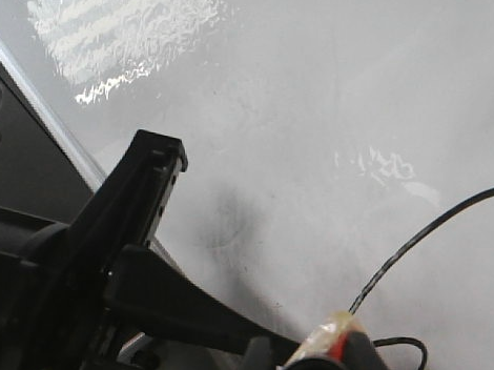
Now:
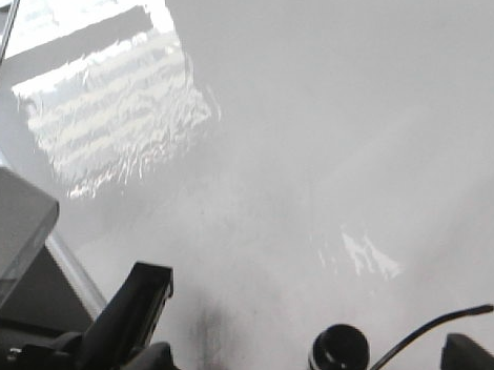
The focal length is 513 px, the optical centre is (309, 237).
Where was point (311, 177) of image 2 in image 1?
[338, 43]
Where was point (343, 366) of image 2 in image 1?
moved
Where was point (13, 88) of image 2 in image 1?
out of view
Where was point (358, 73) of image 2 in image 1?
out of view
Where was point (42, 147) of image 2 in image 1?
[41, 30]
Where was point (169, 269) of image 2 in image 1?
[177, 140]
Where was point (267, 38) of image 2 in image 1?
out of view
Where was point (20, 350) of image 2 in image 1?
moved
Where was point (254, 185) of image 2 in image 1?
[273, 57]
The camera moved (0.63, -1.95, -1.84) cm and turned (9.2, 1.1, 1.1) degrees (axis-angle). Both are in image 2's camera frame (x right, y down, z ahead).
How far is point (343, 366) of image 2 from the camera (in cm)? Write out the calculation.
Match in image 1: it moved, so can't triangulate
Depth by eye: about 13.7 cm
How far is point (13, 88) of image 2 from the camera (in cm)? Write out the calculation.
Match in image 1: out of view, so can't triangulate
Depth by eye: about 65.4 cm
